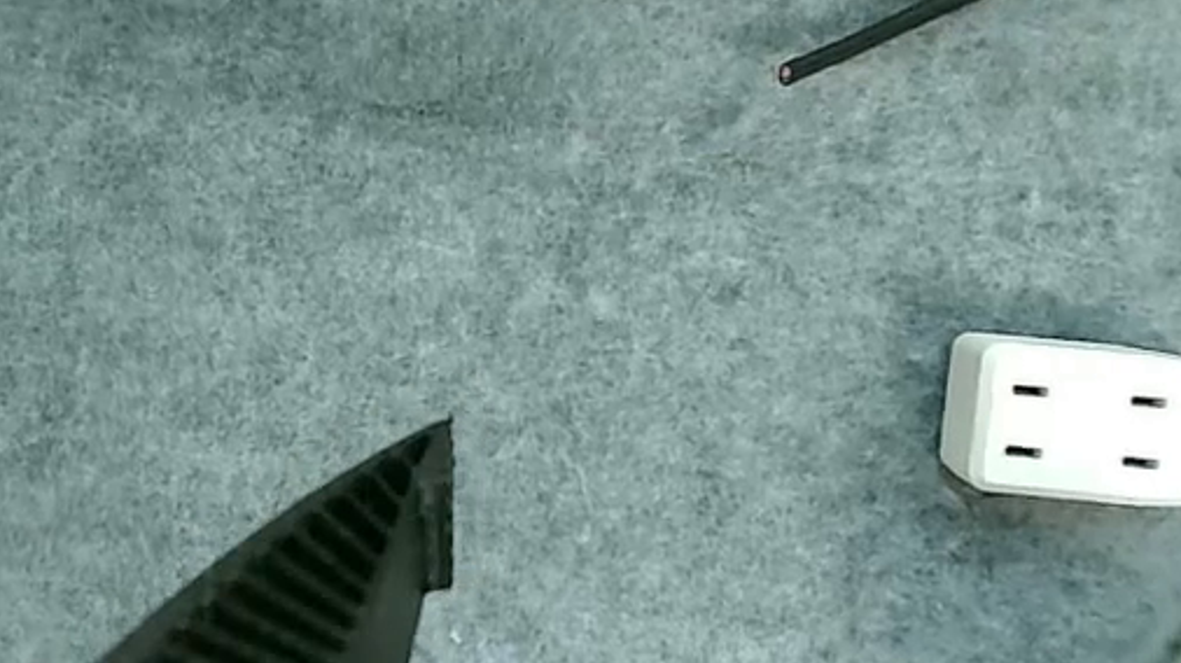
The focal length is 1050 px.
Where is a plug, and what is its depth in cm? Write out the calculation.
Location: (1067, 421)
Endpoints: (1088, 501), (1102, 343)
Size in pixels = sqrt((1102 - 1088)**2 + (501 - 343)**2) = 159 px
True size ~ 3.0 cm
Depth = focal length * true size / size in pixels = 1050 * 3.0 / 159 = 19.8 cm
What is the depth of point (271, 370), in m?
0.24
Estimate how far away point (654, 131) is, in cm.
23.0
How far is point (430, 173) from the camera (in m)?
0.24
